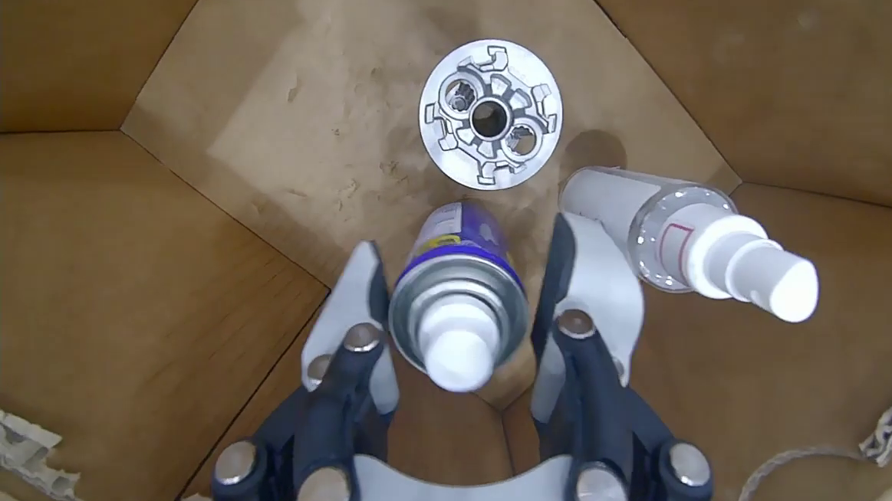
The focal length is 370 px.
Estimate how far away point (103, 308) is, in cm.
12.2
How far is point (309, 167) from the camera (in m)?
0.210
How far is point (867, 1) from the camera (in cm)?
8.3
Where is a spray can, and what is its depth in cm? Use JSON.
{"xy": [458, 312], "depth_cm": 9.6}
